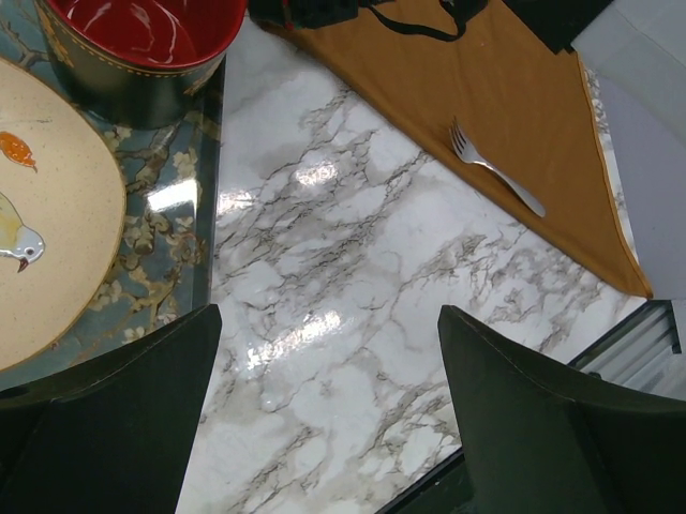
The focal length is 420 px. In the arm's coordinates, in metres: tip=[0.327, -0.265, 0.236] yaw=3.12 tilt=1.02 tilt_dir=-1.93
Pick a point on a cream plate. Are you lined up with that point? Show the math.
Cream plate: pixel (54, 214)
Spot straight below the gripper: (213, 299)
Offset right in the picture ≈ -0.105 m
Offset up in the picture ≈ 0.058 m
Picture right, in the arm's axes = (cos(yaw), sin(yaw)) = (cos(3.12), sin(3.12)) = (-1.000, 0.022)
Picture up, in the arm's axes = (-sin(yaw), cos(yaw)) = (-0.022, -1.000)
Move = offset right · picture right + offset up · picture up = -0.105 · (-1.000, 0.022) + 0.058 · (-0.022, -1.000) = (0.104, -0.060) m
New position = tip + move = (0.327, -0.265) + (0.104, -0.060) = (0.431, -0.325) m
Length of the move = √(0.104² + (-0.060)²) = 0.120 m
Lined up (within 0.02 m)? 0.120 ≥ 0.02, so no
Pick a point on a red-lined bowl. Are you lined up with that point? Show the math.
Red-lined bowl: pixel (150, 32)
Spot straight below the gripper: (213, 299)
Offset right in the picture ≈ -0.051 m
Offset up in the picture ≈ 0.198 m
Picture right, in the arm's axes = (cos(yaw), sin(yaw)) = (cos(3.12), sin(3.12)) = (-1.000, 0.022)
Picture up, in the arm's axes = (-sin(yaw), cos(yaw)) = (-0.022, -1.000)
Move = offset right · picture right + offset up · picture up = -0.051 · (-1.000, 0.022) + 0.198 · (-0.022, -1.000) = (0.047, -0.199) m
New position = tip + move = (0.327, -0.265) + (0.047, -0.199) = (0.374, -0.464) m
Length of the move = √(0.047² + (-0.199)²) = 0.204 m
Lined up (within 0.02 m)? 0.204 ≥ 0.02, so no
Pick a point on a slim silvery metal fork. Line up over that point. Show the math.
Slim silvery metal fork: pixel (496, 169)
Spot straight below the gripper: (213, 299)
Offset right in the picture ≈ 0.320 m
Offset up in the picture ≈ 0.147 m
Picture right, in the arm's axes = (cos(yaw), sin(yaw)) = (cos(3.12), sin(3.12)) = (-1.000, 0.022)
Picture up, in the arm's axes = (-sin(yaw), cos(yaw)) = (-0.022, -1.000)
Move = offset right · picture right + offset up · picture up = 0.320 · (-1.000, 0.022) + 0.147 · (-0.022, -1.000) = (-0.323, -0.140) m
New position = tip + move = (0.327, -0.265) + (-0.323, -0.140) = (0.004, -0.405) m
Length of the move = √((-0.323)² + (-0.140)²) = 0.352 m
Already lined up (within 0.02 m)? 0.352 ≥ 0.02, so no
